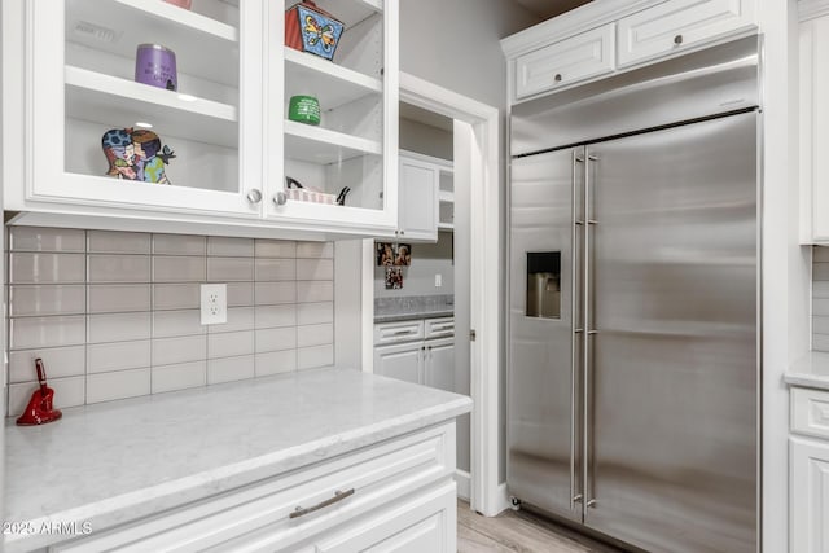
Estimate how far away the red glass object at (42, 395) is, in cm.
114.3
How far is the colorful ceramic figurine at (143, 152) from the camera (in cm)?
109.9
